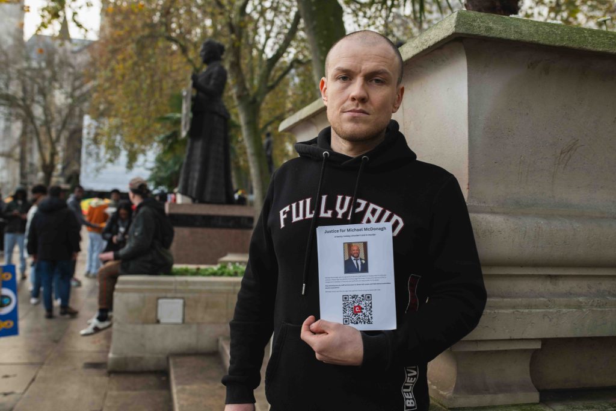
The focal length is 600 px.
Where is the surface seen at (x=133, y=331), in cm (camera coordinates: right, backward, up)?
(-178, -609, -128)

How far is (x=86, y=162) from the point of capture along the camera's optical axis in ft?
158

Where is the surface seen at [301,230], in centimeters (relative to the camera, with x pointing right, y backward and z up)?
(-2, -178, -7)

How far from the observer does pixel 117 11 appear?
1770 centimetres

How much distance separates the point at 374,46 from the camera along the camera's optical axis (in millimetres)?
1782

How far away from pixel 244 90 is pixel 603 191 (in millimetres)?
13288

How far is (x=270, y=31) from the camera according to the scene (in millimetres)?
17562

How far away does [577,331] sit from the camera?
7.20ft

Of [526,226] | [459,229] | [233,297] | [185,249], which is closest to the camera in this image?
[459,229]

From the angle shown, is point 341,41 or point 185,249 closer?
point 341,41

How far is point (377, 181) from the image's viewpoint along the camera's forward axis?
1764 mm

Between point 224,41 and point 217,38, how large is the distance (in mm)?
399

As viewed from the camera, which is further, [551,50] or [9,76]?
[9,76]

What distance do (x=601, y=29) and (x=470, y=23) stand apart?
0.60 metres

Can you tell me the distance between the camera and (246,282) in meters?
1.99

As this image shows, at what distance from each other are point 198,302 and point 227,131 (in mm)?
6426

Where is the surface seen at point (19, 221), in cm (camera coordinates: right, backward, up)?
(-631, -1305, -35)

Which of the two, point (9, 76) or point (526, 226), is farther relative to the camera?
point (9, 76)

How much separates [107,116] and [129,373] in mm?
28406

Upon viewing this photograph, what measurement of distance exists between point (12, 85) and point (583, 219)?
45293mm

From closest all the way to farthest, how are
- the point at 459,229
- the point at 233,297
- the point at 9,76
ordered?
the point at 459,229 < the point at 233,297 < the point at 9,76

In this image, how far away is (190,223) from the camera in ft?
37.5

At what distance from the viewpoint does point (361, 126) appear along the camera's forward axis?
179 cm
